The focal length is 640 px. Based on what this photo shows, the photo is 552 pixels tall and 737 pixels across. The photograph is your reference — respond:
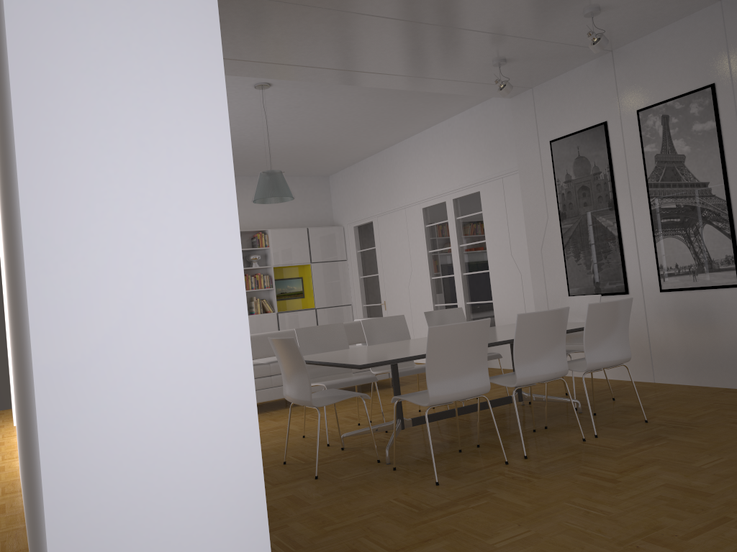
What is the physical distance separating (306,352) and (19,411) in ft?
8.88

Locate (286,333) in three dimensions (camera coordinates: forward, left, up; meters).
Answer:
(7.08, 0.91, -0.79)

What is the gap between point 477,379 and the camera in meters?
3.97

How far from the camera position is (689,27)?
5.69 m

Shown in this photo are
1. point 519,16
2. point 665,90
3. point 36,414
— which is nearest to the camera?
point 36,414

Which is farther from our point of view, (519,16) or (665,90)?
(665,90)

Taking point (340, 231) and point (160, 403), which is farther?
point (340, 231)

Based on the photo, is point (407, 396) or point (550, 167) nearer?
point (407, 396)

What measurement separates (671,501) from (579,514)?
47cm

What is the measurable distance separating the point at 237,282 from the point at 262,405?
253 inches

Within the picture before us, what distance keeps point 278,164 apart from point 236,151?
1.32m

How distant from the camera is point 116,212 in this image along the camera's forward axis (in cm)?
122

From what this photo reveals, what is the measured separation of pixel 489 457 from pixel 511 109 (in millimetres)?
4767

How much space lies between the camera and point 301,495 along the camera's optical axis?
12.5ft

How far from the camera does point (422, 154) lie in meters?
9.61

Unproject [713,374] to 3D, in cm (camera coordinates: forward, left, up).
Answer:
(571, -309, -101)

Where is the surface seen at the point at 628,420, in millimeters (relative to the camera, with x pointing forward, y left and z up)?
(4805, -1959, -1193)

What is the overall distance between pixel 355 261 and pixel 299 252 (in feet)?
3.35

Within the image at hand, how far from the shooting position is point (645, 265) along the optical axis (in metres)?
6.23

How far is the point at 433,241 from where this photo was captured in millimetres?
9586

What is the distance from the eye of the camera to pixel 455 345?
12.7 ft

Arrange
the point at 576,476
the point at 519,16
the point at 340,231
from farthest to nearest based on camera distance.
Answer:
1. the point at 340,231
2. the point at 519,16
3. the point at 576,476

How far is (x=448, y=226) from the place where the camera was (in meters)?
9.16
